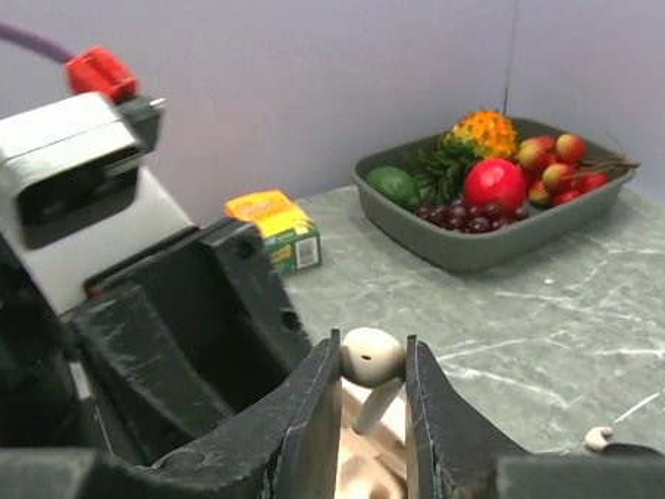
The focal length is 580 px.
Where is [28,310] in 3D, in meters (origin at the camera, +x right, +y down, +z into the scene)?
(-0.157, 0.032, 0.315)

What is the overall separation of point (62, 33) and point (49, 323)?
1.435ft

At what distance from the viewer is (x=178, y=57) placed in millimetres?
701

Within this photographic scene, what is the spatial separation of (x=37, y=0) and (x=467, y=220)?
19.50 inches

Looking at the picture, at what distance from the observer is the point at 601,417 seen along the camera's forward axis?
0.472 m

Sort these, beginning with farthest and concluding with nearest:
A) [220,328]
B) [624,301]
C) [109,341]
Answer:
[624,301] > [220,328] > [109,341]

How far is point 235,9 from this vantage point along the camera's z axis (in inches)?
27.77

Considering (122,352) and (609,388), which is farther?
(609,388)

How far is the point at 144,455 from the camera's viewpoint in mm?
222

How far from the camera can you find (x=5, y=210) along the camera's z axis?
0.608 ft

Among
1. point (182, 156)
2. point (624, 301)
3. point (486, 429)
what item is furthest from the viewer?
point (182, 156)

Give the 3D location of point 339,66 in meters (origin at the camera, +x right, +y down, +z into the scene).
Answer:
(0.012, -0.247, 0.802)

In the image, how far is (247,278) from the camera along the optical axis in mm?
223

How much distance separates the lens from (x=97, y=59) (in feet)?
0.688

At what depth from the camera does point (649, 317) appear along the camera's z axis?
1.890ft

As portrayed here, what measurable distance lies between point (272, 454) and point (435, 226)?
56.6 cm

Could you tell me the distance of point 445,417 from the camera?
9.1 cm

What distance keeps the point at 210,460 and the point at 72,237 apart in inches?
6.25

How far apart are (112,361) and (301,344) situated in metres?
0.067

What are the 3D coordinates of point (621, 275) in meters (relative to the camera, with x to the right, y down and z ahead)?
(0.338, 0.029, 0.642)

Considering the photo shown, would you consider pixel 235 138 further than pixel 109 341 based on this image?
Yes

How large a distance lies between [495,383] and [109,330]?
0.398 meters

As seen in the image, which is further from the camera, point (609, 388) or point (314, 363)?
point (609, 388)
